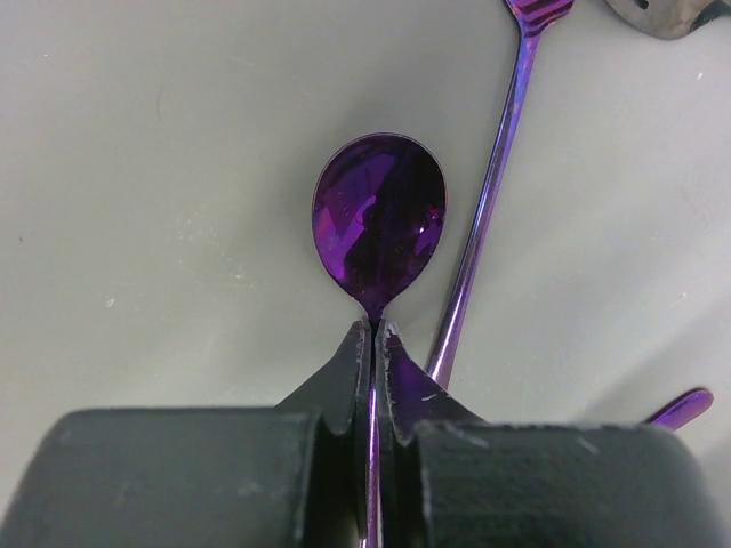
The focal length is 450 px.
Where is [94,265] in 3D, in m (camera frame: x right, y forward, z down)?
(-0.084, 0.134, -0.003)

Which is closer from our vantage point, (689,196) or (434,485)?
(434,485)

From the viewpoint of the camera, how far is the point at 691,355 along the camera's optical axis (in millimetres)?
169

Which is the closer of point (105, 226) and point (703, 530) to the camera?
point (703, 530)

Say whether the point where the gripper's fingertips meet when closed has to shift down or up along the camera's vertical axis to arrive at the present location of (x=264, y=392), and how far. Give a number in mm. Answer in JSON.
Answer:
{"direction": "down", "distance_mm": 21}

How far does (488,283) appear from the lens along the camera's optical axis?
0.497 ft

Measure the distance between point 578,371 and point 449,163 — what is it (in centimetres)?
9.2

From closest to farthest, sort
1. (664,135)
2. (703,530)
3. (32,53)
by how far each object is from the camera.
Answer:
(703,530), (32,53), (664,135)

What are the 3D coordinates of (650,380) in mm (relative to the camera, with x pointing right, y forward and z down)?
(107, 170, 41)

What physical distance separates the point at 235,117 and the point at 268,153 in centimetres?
1.4

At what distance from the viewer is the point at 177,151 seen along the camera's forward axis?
129 millimetres

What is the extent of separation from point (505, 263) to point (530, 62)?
63 mm

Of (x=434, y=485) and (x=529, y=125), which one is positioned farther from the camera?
(x=529, y=125)

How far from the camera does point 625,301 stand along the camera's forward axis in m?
0.160

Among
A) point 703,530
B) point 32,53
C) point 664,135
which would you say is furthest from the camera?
point 664,135

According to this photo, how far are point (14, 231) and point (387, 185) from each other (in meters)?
0.110

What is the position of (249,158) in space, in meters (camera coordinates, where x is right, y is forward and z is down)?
(-0.036, 0.132, -0.035)

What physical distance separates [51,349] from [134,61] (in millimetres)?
92

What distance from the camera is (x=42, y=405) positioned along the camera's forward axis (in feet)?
0.471

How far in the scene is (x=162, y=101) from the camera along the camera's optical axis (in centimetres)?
12.5

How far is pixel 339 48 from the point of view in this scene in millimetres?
127

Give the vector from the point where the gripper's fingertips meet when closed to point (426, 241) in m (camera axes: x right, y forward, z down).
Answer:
(0.016, -0.013, -0.029)

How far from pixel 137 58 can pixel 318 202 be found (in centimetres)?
6.3

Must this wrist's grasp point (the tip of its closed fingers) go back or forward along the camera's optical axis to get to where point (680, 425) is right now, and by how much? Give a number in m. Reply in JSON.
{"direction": "forward", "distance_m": 0.027}

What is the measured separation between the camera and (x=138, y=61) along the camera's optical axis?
12.2 cm

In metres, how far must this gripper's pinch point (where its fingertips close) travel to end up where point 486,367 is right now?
0.044

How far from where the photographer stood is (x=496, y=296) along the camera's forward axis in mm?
153
